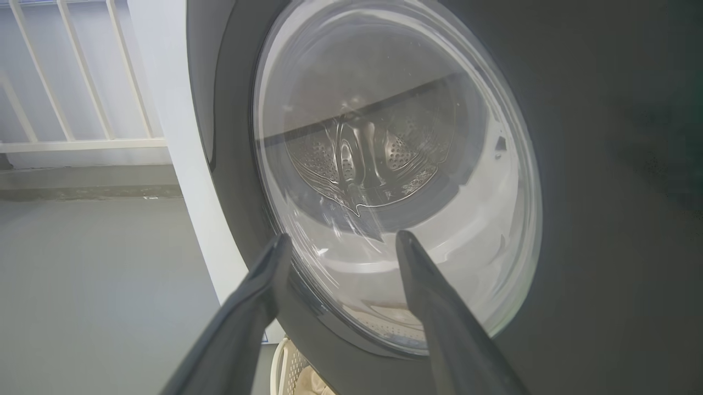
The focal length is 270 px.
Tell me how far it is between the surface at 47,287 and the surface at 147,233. 292 millimetres
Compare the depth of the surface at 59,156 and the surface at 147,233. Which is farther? The surface at 59,156
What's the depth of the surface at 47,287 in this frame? 707 millimetres
